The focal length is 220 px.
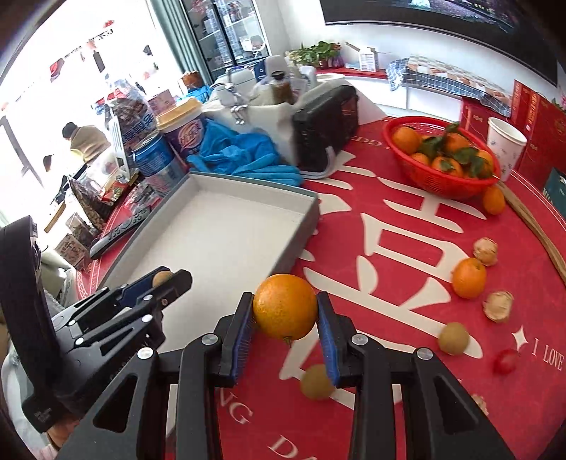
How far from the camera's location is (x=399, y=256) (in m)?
0.187

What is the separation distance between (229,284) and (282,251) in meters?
0.073

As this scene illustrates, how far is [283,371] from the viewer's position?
15.1cm

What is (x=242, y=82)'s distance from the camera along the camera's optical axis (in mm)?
231

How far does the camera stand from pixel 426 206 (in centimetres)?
21.3

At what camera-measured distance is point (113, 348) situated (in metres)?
0.076

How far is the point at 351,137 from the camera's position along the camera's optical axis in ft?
1.074

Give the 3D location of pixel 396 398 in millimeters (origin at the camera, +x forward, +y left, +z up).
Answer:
(114, -82, -114)

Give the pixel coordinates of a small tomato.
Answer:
(505,360)

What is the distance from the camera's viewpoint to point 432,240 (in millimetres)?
186

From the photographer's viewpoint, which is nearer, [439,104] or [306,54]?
[439,104]

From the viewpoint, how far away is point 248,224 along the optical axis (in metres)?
0.248

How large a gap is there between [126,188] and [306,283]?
0.505m

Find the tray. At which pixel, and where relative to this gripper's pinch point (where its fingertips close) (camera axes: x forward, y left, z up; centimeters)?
(304, 226), offset (6.4, -1.6, 5.0)

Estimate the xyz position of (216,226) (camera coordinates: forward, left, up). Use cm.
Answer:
(25.9, 8.5, 2.0)

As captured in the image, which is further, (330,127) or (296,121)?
(330,127)

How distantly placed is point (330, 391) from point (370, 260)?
12.1cm

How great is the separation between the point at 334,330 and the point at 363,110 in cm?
39.9

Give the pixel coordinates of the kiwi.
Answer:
(162, 277)

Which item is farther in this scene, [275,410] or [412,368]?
[275,410]
